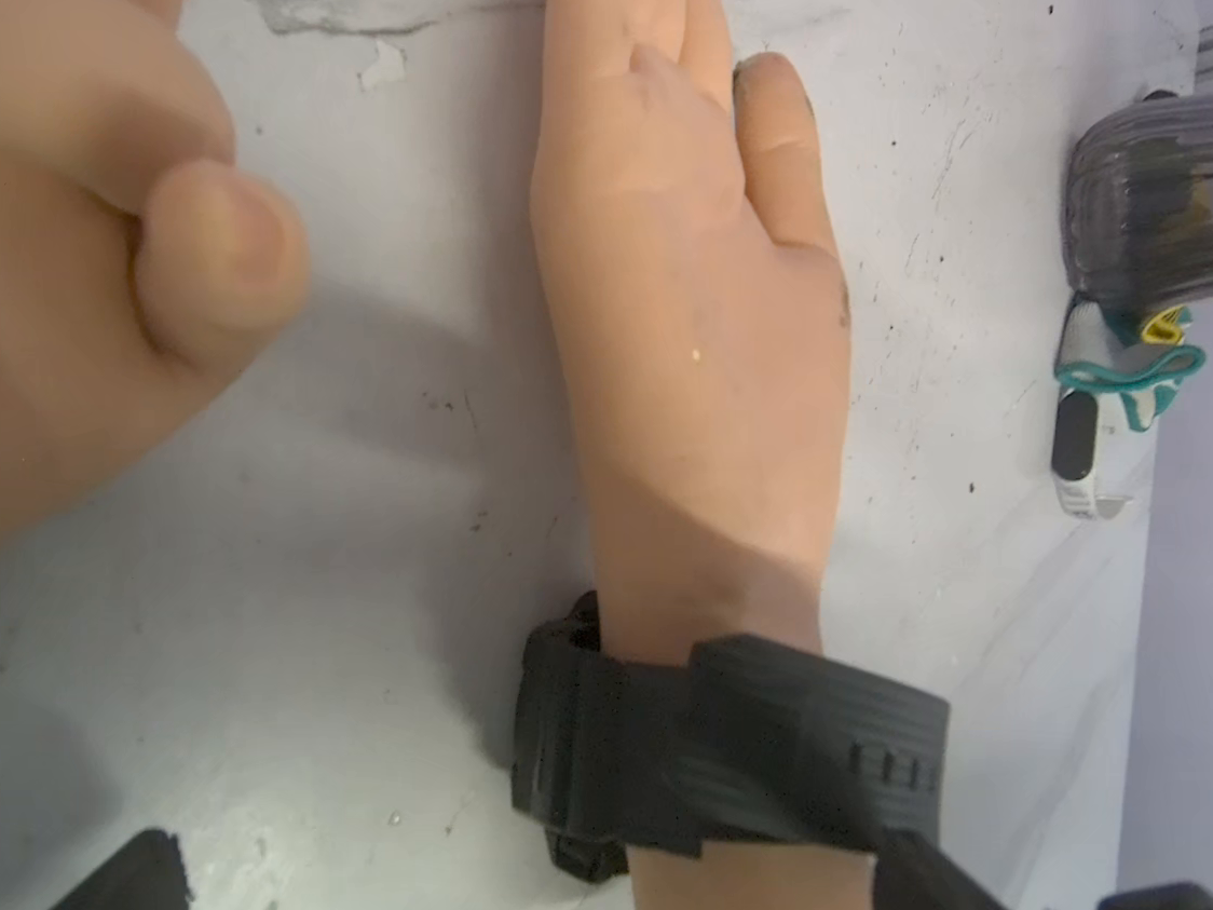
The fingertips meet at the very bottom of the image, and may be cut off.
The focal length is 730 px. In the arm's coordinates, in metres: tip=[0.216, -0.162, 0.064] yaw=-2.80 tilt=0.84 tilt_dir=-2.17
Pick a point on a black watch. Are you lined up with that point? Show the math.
Black watch: at (629, 733)
Going straight down, the gripper lands at: (359, 760)
Error right in the picture ≈ 0.026 m
Error up in the picture ≈ 0.009 m
Picture right, in the arm's axes = (cos(yaw), sin(yaw)) = (cos(-2.80), sin(-2.80)) = (-0.942, -0.335)
Picture up, in the arm's axes = (-sin(yaw), cos(yaw)) = (0.335, -0.942)
Move = error right * picture right + error up * picture up = 0.026 * (-0.942, -0.335) + 0.009 * (0.335, -0.942) = (-0.021, -0.017) m
Goal = tip + move = (0.216, -0.162) + (-0.021, -0.017) = (0.195, -0.179) m
Distance to move = sqrt((-0.021)^2 + (-0.017)^2) = 0.027 m
Lined up (within 0.02 m)? 0.027 >= 0.02, so no
